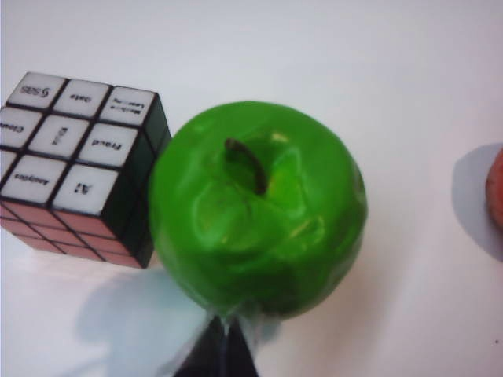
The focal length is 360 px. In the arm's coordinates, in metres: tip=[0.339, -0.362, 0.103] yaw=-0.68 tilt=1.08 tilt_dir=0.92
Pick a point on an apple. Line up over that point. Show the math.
Apple: at (259, 207)
Spot straight below the gripper: (241, 364)
Error right in the picture: about 0.009 m
Error up in the picture: about 0.033 m
Picture right, in the arm's axes = (cos(yaw), sin(yaw)) = (cos(-0.68), sin(-0.68)) = (0.778, -0.629)
Picture up, in the arm's axes = (-sin(yaw), cos(yaw)) = (0.629, 0.778)
Move = error right * picture right + error up * picture up = 0.009 * (0.778, -0.629) + 0.033 * (0.629, 0.778) = (0.028, 0.020) m
Target = tip + move = (0.339, -0.362) + (0.028, 0.020) = (0.367, -0.342) m
Distance to move = sqrt(0.028^2 + 0.020^2) = 0.034 m
Lined up to begin with (within 0.02 m)? 0.034 >= 0.02, so no
